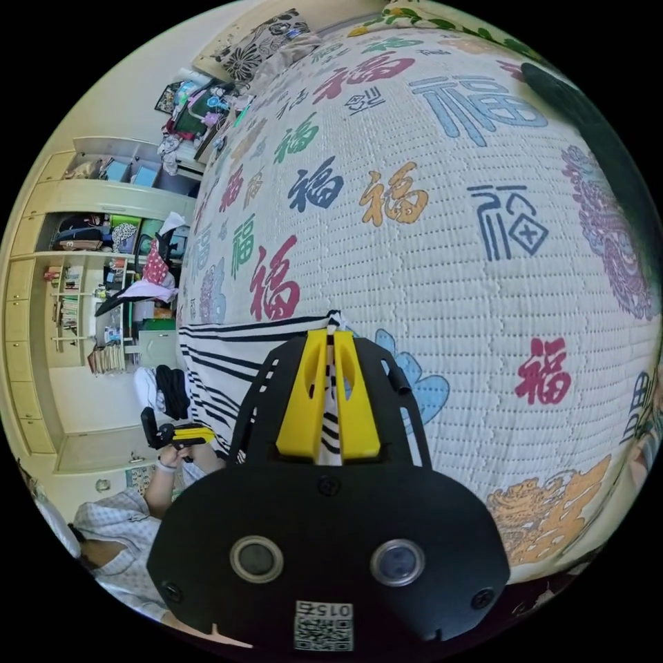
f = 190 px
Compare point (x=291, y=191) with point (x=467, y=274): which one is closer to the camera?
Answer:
point (x=467, y=274)
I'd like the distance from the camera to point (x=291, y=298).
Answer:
8.7 inches
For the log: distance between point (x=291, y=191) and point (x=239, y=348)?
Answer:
9.8 inches
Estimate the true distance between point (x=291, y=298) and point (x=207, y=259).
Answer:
15.2 inches
